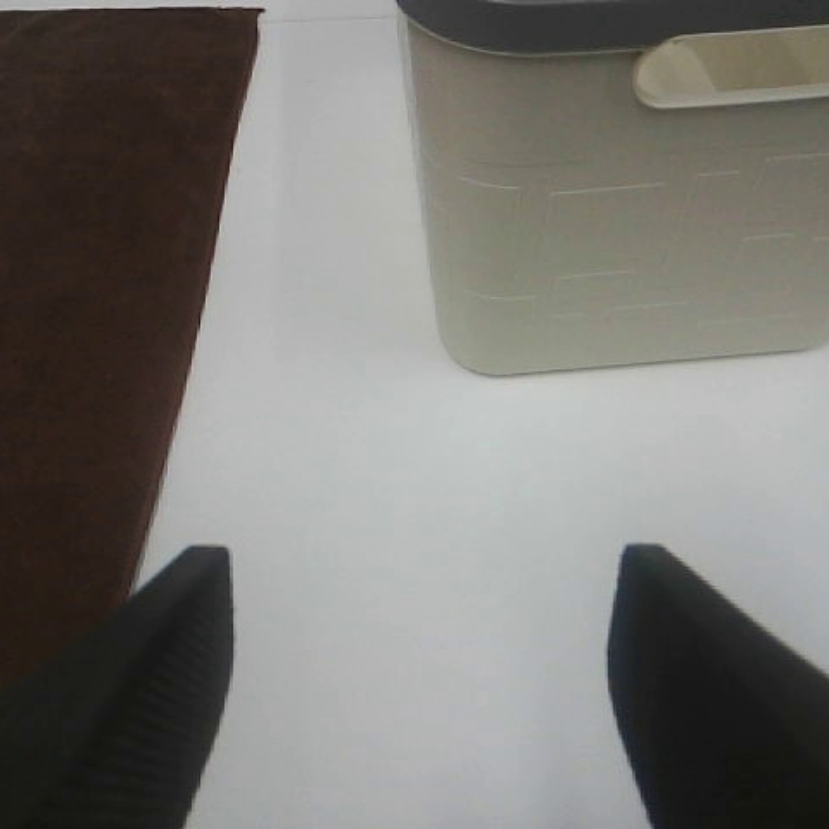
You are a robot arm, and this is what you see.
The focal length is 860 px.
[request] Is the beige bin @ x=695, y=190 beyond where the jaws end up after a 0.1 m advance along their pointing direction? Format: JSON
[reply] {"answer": true}
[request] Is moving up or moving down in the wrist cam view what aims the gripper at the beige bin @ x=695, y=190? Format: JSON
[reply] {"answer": "up"}
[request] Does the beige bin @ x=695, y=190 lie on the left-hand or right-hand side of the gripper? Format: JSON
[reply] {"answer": "right"}
